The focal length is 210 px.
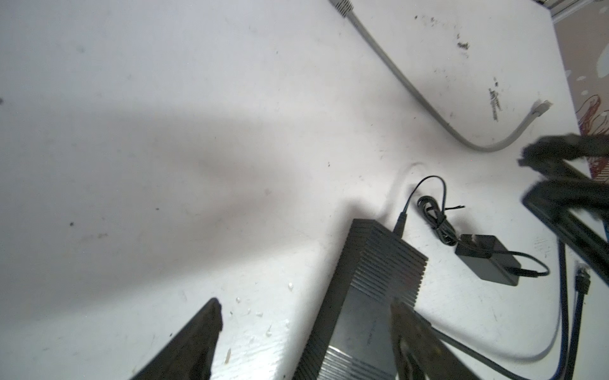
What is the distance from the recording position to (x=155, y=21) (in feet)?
0.51

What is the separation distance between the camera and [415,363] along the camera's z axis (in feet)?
0.24

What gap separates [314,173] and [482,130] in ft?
0.88

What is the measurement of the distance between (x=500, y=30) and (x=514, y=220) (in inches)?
11.69

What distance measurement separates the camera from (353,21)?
0.748ft

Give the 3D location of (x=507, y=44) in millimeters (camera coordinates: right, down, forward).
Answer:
(344, -221, 359)

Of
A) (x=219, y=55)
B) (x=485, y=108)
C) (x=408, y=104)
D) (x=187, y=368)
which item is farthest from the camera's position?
(x=485, y=108)

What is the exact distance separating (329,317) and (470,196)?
0.23 m

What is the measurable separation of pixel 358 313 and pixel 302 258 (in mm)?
54

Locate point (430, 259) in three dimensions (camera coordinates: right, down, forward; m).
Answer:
(0.133, 0.073, 0.223)

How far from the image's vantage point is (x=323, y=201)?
18.5 cm

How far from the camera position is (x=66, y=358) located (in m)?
0.11

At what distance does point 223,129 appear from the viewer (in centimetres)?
16.2

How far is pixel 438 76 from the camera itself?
0.27 meters

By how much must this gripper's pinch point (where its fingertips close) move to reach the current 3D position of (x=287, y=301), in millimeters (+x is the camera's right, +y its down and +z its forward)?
(-11, 31, 67)

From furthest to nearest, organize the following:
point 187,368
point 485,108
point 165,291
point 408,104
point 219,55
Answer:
point 485,108 → point 408,104 → point 219,55 → point 165,291 → point 187,368

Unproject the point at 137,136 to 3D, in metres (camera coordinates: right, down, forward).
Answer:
(-0.109, -0.030, 0.140)

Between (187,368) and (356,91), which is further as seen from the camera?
(356,91)

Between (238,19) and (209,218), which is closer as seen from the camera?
(209,218)

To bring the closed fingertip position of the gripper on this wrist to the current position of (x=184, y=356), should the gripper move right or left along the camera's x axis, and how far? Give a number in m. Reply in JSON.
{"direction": "left", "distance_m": 0.036}

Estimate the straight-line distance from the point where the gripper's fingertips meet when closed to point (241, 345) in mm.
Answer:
84

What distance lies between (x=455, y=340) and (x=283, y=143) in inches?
9.41

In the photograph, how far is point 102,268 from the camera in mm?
125

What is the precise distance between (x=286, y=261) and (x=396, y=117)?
182mm

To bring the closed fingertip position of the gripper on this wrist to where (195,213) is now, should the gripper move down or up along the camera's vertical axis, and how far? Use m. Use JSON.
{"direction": "up", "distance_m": 0.032}

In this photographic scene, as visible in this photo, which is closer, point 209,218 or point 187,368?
point 187,368

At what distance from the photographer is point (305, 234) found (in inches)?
6.88
